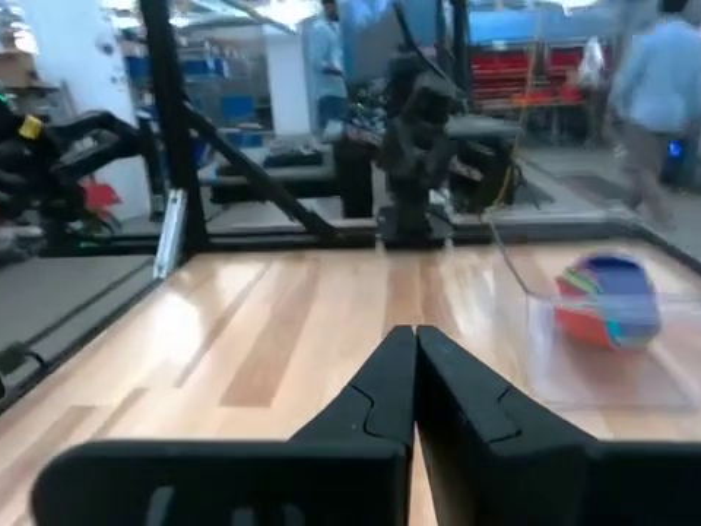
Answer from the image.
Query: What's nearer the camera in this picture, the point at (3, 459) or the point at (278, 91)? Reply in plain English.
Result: the point at (3, 459)
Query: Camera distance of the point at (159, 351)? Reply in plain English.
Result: Depth: 0.504 meters.
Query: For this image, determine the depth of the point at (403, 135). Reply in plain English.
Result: The camera is 0.560 meters from the point at (403, 135).
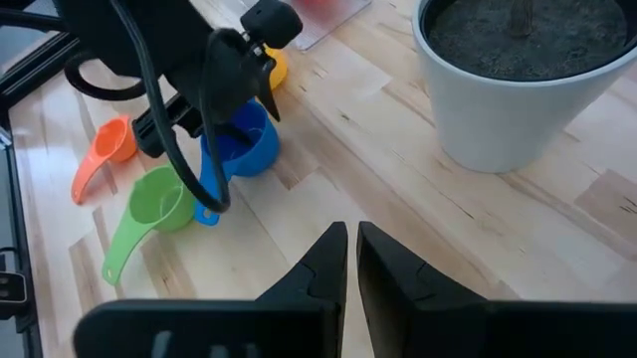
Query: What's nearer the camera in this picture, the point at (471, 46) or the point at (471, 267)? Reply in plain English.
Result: the point at (471, 46)
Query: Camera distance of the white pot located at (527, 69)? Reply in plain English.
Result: Depth: 0.199 meters.
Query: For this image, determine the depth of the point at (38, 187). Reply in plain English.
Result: The camera is 0.489 meters from the point at (38, 187).
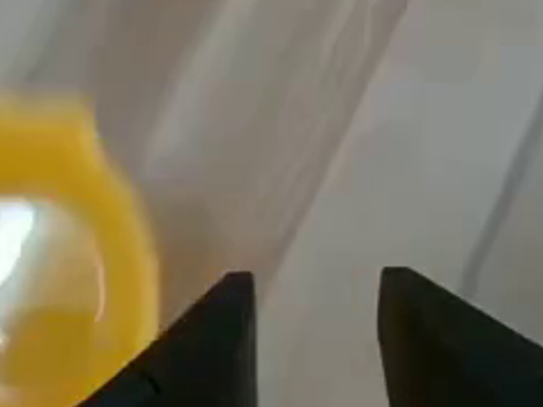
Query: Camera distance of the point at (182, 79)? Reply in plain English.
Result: Depth: 0.190 meters.
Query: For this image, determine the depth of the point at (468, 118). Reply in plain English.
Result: The camera is 0.199 meters from the point at (468, 118).
